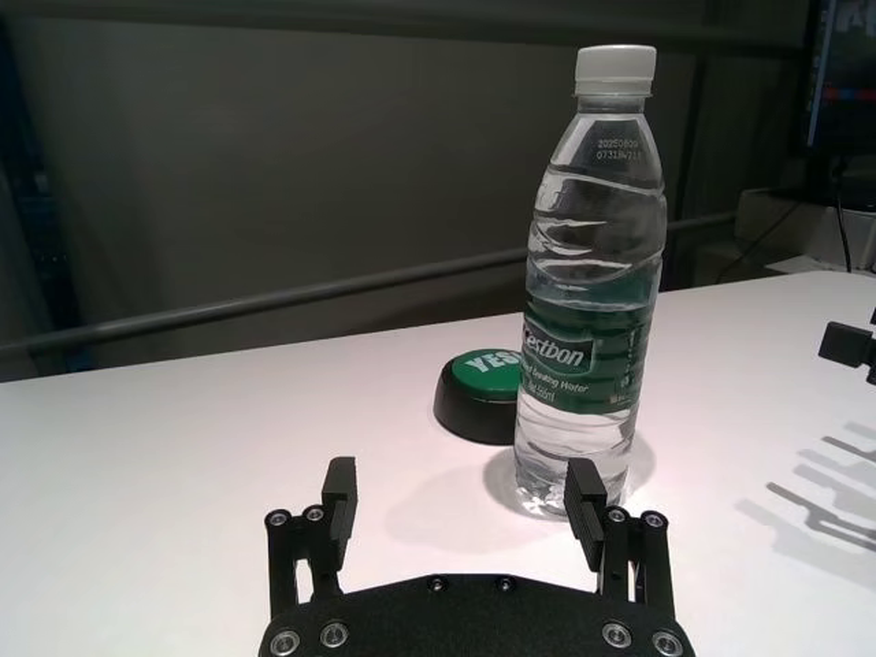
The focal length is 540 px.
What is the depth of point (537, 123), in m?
0.942
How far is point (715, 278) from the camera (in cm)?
102.3
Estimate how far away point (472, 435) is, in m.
0.352
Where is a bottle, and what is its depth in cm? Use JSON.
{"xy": [597, 232], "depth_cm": 23.6}
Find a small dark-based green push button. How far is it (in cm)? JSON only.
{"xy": [475, 396], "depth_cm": 34.6}
